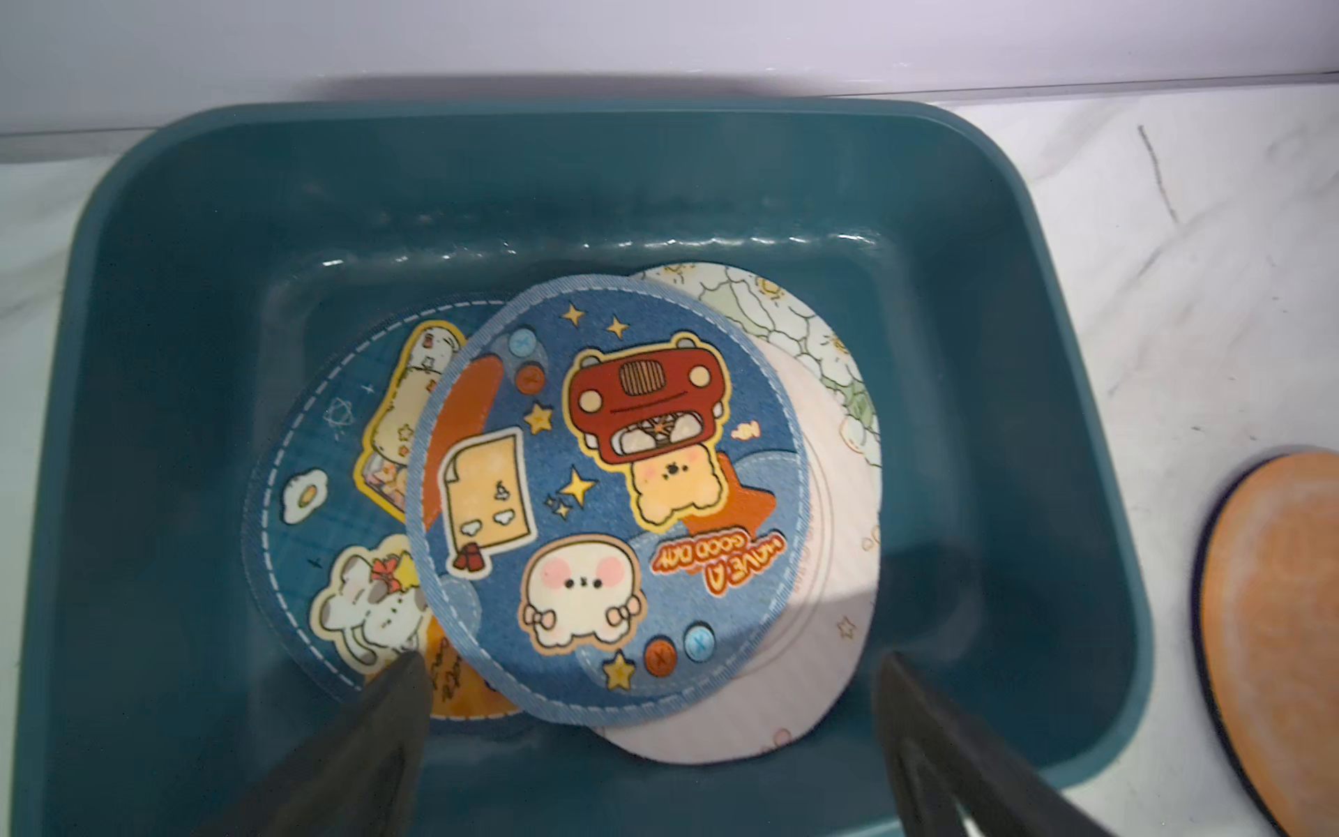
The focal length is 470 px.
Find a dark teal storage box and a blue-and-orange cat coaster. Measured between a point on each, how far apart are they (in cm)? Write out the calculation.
Dark teal storage box: pixel (281, 222), depth: about 19.3 cm
Blue-and-orange cat coaster: pixel (607, 530), depth: about 19.9 cm
Gap across the image: about 17.9 cm
Depth gap = 19.9 - 19.3 = 0.6 cm
Distance = sqrt(gap across the image^2 + depth gap^2) = sqrt(17.9^2 + 0.6^2) = 17.9 cm
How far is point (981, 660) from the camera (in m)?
0.210
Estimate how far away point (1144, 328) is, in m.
0.283
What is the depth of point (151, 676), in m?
0.142
